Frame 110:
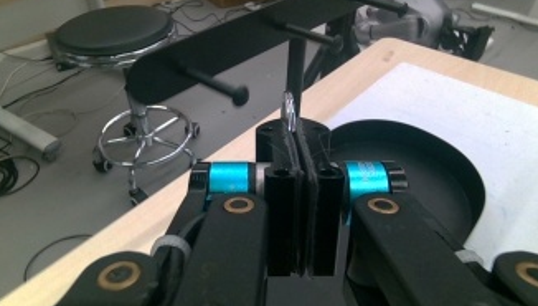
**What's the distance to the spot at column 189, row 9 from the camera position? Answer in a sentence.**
From the viewpoint of this photo, the spot at column 189, row 9 is 2.40 metres away.

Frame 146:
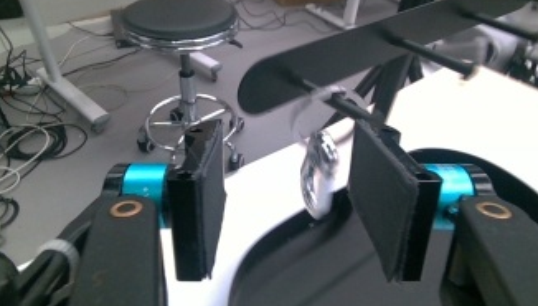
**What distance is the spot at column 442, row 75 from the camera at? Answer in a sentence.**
The spot at column 442, row 75 appears at a camera distance of 0.53 metres.

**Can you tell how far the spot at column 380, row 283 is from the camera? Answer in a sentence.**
Seen from the camera, the spot at column 380, row 283 lies at a depth of 0.28 metres.

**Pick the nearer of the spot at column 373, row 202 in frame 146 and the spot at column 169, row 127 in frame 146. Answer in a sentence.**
Of the spot at column 169, row 127 in frame 146 and the spot at column 373, row 202 in frame 146, the one nearer the lens is the spot at column 373, row 202 in frame 146.

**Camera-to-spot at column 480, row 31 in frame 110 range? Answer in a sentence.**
From the lens, the spot at column 480, row 31 in frame 110 is about 1.56 metres away.

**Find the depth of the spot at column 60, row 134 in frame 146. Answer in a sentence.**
The camera's distance to the spot at column 60, row 134 in frame 146 comes out to 1.31 metres.

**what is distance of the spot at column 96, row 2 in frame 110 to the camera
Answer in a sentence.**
The camera depth at the spot at column 96, row 2 in frame 110 is 1.52 metres.

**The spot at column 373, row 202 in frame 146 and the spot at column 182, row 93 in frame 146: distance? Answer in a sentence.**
Between the spot at column 373, row 202 in frame 146 and the spot at column 182, row 93 in frame 146, the distance is 1.13 metres.

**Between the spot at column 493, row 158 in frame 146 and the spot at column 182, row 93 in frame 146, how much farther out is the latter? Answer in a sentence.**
Relative to the spot at column 493, row 158 in frame 146, the spot at column 182, row 93 in frame 146 is further back by 0.77 metres.

